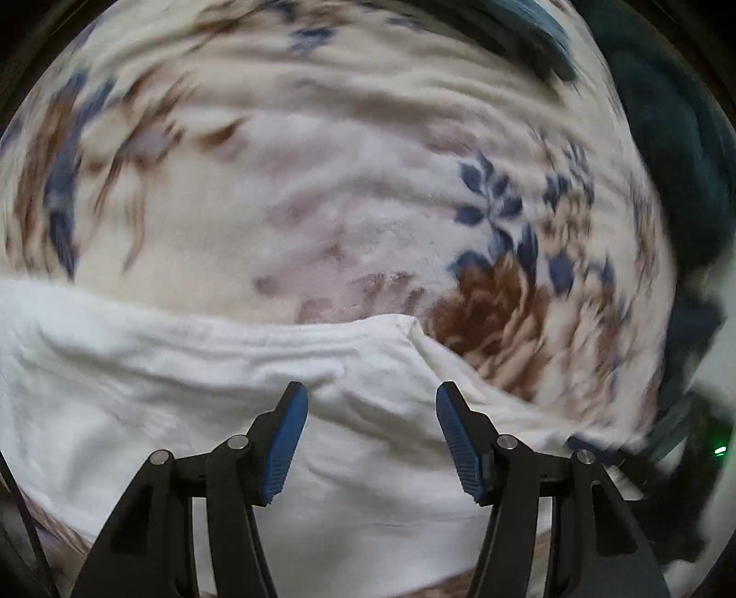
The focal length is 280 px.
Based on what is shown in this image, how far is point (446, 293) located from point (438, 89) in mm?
156

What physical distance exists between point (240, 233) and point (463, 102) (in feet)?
0.62

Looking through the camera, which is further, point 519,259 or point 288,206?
point 519,259

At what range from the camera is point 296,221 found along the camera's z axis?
137mm

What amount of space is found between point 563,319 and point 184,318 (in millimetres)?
288

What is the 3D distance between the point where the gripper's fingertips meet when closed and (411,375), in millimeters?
21

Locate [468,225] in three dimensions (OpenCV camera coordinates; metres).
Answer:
(0.064, -0.061, 0.173)

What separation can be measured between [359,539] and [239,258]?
0.18 metres

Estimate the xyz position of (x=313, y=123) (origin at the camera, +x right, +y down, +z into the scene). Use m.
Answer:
(-0.034, -0.113, 0.134)

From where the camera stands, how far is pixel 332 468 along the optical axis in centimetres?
13.3

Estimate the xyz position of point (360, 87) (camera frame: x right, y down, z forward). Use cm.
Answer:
(-0.7, -15.0, 13.9)

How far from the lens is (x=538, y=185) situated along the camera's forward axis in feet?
0.64

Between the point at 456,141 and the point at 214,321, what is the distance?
0.19 metres

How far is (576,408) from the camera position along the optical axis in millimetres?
232

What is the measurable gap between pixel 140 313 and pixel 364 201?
136 mm

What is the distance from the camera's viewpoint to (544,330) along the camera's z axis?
0.21m

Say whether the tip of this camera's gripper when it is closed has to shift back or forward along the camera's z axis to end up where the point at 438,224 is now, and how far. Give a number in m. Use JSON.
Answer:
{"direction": "forward", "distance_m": 0.035}

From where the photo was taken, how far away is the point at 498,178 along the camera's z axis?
179 millimetres

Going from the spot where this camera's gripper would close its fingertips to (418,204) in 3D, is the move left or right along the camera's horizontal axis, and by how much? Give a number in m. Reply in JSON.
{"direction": "right", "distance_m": 0.029}

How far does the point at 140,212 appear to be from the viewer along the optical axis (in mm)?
107

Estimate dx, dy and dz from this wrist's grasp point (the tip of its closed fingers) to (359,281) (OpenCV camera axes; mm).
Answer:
(-6, -54, 21)

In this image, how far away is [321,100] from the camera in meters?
0.13

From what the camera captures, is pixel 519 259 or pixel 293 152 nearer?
pixel 293 152

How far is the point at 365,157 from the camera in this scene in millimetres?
146
